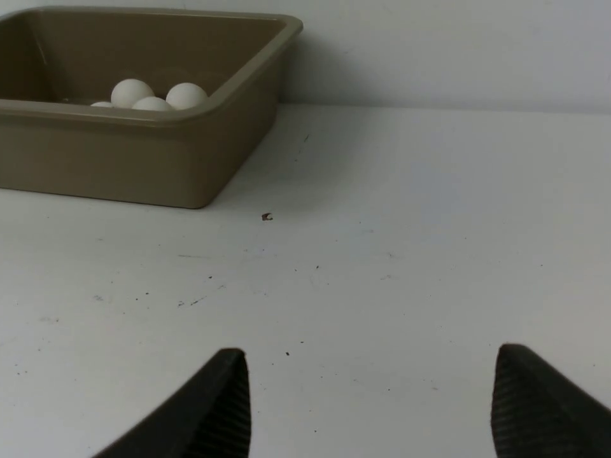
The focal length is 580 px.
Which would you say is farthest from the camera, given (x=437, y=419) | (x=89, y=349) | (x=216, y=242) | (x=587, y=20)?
(x=587, y=20)

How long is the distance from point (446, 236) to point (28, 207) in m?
0.33

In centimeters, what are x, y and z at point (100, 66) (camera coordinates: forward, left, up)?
(62.1, 21.1, 16.8)

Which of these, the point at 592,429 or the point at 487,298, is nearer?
the point at 592,429

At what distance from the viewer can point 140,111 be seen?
0.39 metres

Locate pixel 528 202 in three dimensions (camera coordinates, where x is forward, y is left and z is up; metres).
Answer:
(0.425, -0.168, 0.020)

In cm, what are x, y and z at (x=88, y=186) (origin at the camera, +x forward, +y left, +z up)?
(46.7, 16.8, 3.3)

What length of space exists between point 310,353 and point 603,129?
36.1 centimetres

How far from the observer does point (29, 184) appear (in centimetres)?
48.5

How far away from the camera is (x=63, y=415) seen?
0.31 meters

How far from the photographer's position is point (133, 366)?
12.96 inches

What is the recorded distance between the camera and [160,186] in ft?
1.46

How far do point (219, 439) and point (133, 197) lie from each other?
1.273 ft

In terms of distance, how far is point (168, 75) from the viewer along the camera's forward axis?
23.86 inches

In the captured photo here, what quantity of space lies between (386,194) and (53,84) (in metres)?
0.41

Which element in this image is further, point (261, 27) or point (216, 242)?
point (261, 27)

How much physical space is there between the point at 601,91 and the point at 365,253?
0.32 m

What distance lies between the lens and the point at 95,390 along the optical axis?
31.8 cm

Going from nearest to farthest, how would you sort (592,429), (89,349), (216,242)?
(592,429) → (89,349) → (216,242)

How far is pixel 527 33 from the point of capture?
52.2cm

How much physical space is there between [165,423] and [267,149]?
0.45m

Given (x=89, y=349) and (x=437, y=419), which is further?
(x=89, y=349)

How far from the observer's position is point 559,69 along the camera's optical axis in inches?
20.99
